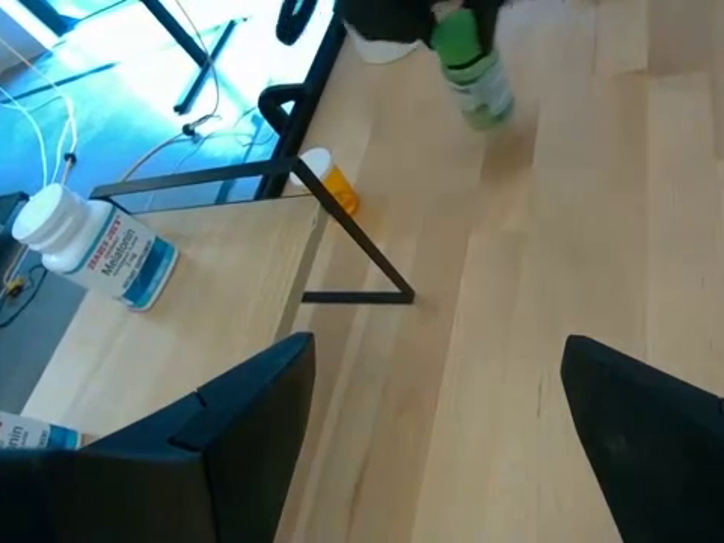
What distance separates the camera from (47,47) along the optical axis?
3296mm

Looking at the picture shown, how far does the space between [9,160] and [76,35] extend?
3.961 feet

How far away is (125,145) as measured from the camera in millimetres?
2203

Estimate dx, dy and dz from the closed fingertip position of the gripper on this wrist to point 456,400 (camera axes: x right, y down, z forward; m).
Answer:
(0.052, 0.075, 0.246)

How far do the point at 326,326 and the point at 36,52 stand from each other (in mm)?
3794

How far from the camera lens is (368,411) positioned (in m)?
0.38

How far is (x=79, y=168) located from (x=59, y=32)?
1578 mm

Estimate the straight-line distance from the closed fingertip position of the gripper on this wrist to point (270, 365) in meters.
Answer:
0.04

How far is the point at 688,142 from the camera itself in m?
0.37

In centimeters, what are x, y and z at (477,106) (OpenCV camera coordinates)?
(9.6, -13.7, 40.0)

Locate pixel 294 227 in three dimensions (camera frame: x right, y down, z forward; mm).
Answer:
(-41, -28, 309)

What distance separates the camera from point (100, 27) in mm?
3342

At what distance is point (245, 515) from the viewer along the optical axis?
0.07 meters

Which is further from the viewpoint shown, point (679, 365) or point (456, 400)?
point (456, 400)

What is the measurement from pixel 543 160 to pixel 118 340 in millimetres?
370

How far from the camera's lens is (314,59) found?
0.66m

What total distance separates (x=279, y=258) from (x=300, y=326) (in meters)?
0.17

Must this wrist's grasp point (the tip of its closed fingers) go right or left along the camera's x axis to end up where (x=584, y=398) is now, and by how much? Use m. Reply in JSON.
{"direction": "right", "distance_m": 0.026}

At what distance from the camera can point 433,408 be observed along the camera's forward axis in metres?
0.36

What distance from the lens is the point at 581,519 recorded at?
0.909ft

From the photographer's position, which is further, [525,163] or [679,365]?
[525,163]

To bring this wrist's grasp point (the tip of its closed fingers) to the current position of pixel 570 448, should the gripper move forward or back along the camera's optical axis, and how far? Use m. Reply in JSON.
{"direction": "forward", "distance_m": 0.192}

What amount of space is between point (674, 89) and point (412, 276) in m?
0.28

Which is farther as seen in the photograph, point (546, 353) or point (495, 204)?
point (495, 204)

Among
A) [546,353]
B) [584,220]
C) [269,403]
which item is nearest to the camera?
[269,403]

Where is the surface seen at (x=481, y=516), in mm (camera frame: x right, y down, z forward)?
(77, 156, 304)

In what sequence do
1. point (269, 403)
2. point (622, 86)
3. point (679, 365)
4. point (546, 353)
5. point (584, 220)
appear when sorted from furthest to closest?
1. point (622, 86)
2. point (584, 220)
3. point (546, 353)
4. point (679, 365)
5. point (269, 403)
